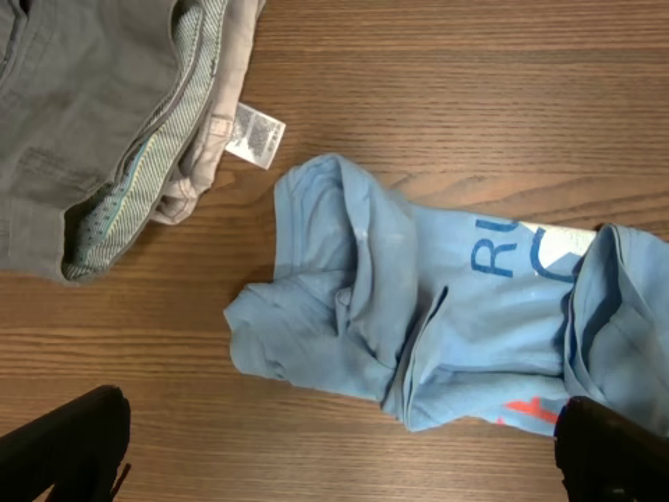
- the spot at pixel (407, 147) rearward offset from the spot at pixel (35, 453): 266mm
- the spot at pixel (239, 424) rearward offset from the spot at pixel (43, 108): 84mm
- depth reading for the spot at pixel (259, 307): 330mm
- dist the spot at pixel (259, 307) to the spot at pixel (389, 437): 143mm
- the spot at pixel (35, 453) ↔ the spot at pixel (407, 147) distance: 304mm
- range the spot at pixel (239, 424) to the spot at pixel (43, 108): 256mm
